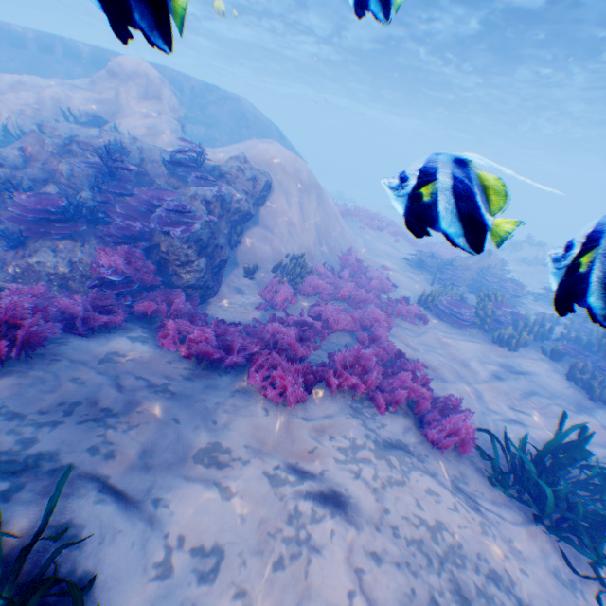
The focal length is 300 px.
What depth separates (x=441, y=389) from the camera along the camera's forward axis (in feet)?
23.1

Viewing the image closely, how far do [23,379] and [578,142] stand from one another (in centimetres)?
5129

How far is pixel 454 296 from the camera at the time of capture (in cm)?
1277

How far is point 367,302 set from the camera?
401 inches

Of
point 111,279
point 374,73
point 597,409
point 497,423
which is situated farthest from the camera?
point 374,73

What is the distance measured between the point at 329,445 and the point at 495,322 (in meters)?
9.52

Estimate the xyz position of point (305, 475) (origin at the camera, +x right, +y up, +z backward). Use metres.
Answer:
(0.03, -2.07, -3.63)

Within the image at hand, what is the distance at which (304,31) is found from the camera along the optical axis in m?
24.4

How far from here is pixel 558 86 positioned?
22.2 meters

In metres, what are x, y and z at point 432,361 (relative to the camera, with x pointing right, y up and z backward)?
(3.45, -1.56, -8.09)

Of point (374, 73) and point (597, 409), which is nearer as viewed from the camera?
point (597, 409)

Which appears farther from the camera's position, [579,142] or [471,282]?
[579,142]

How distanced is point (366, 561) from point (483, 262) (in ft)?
51.2

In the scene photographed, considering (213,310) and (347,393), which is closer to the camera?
(347,393)

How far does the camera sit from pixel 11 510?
2336mm

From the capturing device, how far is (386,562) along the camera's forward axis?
3.09 meters

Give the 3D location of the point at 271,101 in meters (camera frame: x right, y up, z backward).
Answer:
(-6.88, 43.66, -65.75)

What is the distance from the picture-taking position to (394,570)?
3.05 metres

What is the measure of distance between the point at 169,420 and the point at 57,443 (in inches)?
41.5

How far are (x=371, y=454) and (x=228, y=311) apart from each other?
16.5 ft

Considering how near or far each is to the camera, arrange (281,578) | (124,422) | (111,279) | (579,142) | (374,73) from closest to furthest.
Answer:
(281,578), (124,422), (111,279), (374,73), (579,142)

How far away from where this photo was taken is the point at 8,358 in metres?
3.71

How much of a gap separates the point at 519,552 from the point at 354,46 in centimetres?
3191
